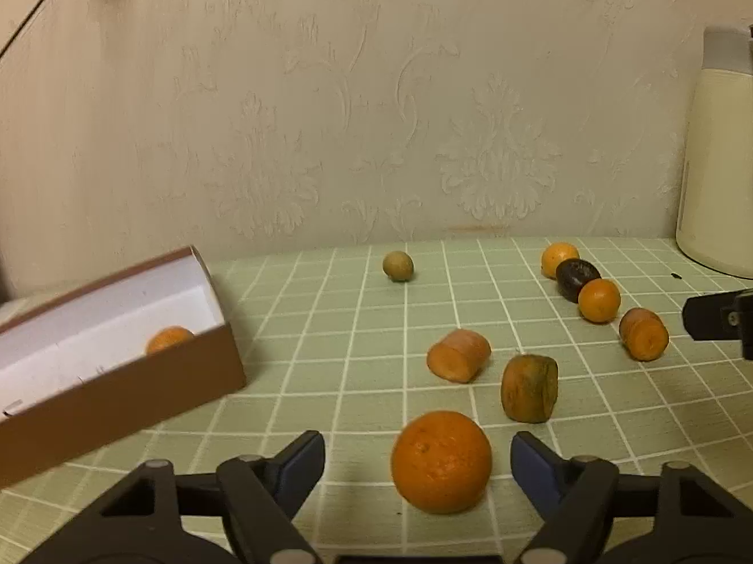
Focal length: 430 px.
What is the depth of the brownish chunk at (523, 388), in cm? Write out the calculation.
True size ~ 3.0 cm
Edge pixels: (500, 388), (558, 388)
Size in pixels = 558 - 500 = 58 px
Distance = focal length * true size / size in pixels = 430 * 3.0 / 58 = 22.2 cm
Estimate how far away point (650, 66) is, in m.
0.363
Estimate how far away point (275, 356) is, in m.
0.282
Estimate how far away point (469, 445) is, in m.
0.164
